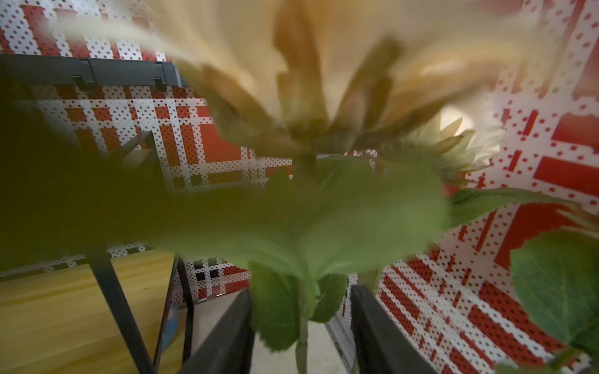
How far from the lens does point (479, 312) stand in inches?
8.77

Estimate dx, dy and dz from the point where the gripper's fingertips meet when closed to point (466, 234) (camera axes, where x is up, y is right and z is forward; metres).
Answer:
(0.000, 0.176, 0.129)

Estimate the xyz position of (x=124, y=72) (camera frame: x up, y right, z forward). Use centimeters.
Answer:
(14.1, -24.0, 28.3)

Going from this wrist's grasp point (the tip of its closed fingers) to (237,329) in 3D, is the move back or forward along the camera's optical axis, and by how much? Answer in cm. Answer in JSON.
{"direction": "back", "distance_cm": 2.4}

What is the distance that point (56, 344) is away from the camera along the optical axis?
9.42 inches

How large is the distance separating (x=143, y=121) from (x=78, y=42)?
111 millimetres

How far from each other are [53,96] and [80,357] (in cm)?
31.9

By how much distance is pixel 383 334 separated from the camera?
0.067 m

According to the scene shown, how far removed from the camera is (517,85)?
17.2 centimetres

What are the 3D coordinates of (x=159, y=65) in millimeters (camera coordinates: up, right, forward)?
(156, -201, 296)

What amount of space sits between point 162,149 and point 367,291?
1.346 ft

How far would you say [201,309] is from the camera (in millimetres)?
471

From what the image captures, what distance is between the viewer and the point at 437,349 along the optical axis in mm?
276

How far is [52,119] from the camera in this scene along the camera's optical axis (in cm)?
30.4

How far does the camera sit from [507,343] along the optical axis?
20.2cm

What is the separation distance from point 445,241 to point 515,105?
0.472 feet

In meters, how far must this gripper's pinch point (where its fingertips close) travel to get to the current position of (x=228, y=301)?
0.479

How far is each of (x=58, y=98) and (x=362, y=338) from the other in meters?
0.461

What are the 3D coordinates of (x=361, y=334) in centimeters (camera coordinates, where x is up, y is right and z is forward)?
(-5.7, 2.4, 8.4)

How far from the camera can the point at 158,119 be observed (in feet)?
1.160

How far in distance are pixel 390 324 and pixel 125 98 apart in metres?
0.431

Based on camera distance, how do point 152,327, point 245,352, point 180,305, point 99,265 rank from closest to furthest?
1. point 245,352
2. point 99,265
3. point 152,327
4. point 180,305

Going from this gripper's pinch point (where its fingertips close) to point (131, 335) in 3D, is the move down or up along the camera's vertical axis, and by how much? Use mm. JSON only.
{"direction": "down", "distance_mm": 80}

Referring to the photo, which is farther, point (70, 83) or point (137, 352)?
point (70, 83)

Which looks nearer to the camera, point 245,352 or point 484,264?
point 245,352

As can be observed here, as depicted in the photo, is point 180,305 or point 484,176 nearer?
point 484,176

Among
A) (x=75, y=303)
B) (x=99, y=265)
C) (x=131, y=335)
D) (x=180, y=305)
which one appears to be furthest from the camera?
(x=180, y=305)
